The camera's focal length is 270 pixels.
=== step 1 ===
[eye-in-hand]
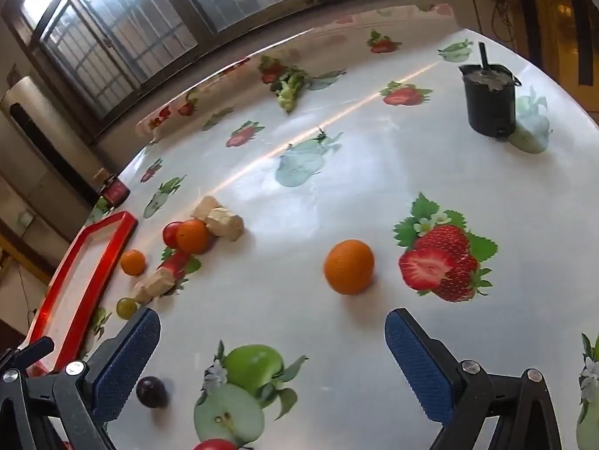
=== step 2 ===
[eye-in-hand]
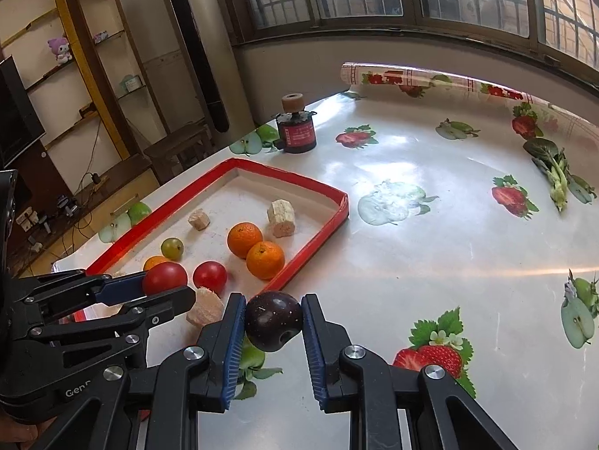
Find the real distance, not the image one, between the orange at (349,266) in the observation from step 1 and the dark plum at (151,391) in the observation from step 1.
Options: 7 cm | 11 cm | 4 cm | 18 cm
18 cm
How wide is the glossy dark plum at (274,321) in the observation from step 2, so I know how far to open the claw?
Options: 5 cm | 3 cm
3 cm
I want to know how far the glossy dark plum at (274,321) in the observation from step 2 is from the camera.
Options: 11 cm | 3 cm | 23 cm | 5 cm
11 cm
